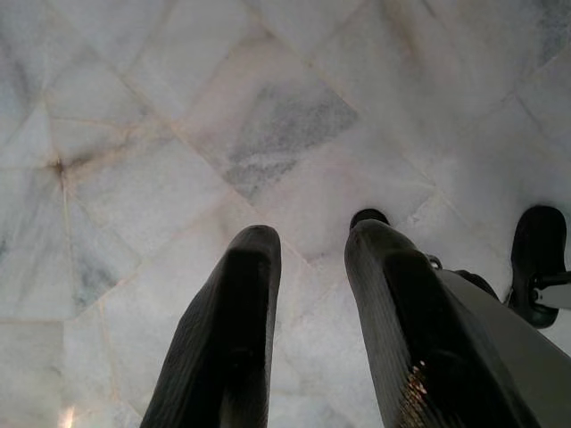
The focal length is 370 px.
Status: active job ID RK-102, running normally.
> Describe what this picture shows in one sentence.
Two gripper fingers point out over a stone floor, with a person's footwear partly visible at the right.
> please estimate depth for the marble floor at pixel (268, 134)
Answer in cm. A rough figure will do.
66
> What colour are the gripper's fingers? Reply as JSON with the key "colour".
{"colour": "black"}
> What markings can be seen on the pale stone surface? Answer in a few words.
Grey patches and brownish lines
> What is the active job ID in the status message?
The active job ID is RK-102.
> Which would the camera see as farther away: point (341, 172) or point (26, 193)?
point (26, 193)
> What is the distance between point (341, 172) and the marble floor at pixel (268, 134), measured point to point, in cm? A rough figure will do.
15
